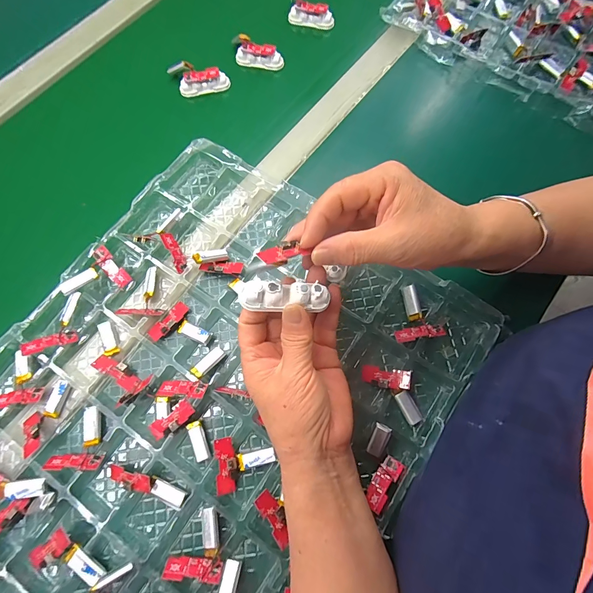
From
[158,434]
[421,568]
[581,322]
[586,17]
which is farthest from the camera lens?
[586,17]

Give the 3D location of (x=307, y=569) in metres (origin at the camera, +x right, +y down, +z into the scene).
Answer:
(0.007, 0.175, 0.214)

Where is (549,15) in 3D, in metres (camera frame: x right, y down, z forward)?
(0.332, -0.369, 0.439)

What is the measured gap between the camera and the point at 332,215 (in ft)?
0.72

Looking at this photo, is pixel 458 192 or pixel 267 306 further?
pixel 458 192

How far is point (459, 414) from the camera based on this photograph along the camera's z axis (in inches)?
10.34

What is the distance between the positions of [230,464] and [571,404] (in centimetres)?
25.0

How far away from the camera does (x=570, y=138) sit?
399 mm

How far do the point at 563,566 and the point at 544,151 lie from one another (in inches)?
17.44

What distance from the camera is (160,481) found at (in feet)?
0.94

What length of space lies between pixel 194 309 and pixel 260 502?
0.18 m

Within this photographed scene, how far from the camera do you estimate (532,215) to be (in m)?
0.25

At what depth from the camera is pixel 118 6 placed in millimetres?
456

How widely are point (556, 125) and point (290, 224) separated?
34.5 cm

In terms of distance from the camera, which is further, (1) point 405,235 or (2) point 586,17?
(2) point 586,17

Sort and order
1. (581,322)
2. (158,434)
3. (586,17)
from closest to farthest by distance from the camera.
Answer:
(581,322), (158,434), (586,17)

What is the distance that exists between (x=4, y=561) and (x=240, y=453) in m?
0.20

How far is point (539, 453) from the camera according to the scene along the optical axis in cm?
19.9

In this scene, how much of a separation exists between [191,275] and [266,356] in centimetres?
14.5

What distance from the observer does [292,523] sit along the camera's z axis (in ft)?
0.72

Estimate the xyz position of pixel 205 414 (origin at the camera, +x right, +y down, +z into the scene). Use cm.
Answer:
(-8.4, 10.9, 30.7)

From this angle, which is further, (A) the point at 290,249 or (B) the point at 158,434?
(B) the point at 158,434

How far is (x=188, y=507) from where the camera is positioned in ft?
0.90
